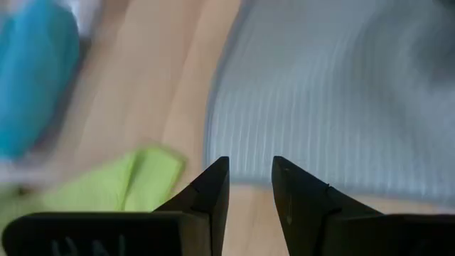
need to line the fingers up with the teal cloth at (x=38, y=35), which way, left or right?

Easy: left.

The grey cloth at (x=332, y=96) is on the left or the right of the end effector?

My answer: right.

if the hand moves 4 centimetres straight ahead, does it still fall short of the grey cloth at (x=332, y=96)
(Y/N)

Y

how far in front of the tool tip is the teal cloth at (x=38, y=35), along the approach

Estimated 14.2 centimetres.

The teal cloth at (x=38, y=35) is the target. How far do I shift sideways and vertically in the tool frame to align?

You'd move 19.6 centimetres left and 6.6 centimetres up.

